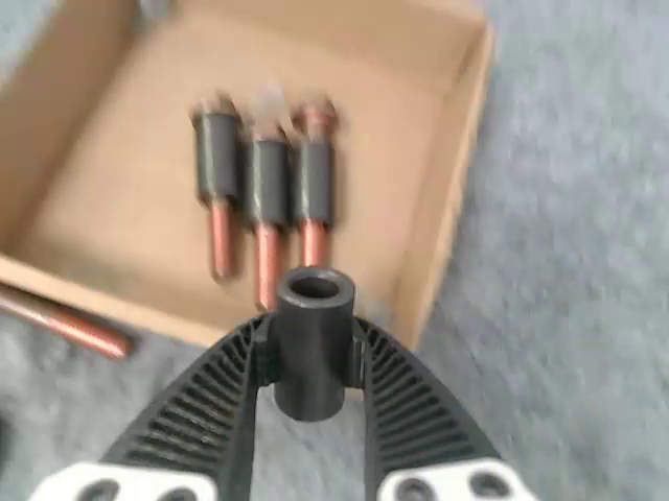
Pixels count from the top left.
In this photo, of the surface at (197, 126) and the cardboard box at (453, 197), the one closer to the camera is the cardboard box at (453, 197).
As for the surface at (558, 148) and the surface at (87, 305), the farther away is the surface at (558, 148).
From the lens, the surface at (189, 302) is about 187 mm away.
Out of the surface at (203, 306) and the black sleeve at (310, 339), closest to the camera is the black sleeve at (310, 339).
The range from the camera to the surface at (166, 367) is 177 mm.
